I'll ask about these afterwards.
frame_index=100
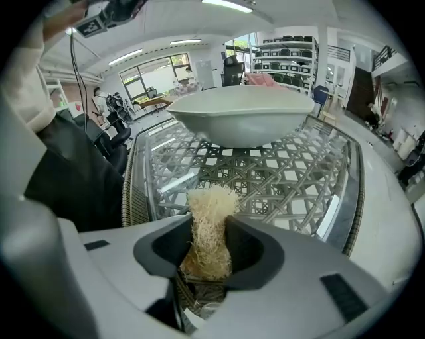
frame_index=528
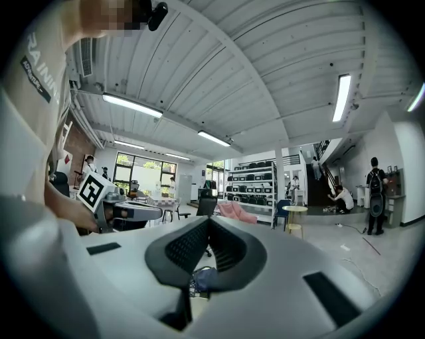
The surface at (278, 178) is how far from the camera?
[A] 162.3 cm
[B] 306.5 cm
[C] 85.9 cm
B
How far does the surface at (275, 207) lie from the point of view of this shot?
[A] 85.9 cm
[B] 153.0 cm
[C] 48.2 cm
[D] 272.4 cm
D
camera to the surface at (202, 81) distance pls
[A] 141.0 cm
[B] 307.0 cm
A
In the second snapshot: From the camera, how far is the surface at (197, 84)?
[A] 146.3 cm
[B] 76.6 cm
A
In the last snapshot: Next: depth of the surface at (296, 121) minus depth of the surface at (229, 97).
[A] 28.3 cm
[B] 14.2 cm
A
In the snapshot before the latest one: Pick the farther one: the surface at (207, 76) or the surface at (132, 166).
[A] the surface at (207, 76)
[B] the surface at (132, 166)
A
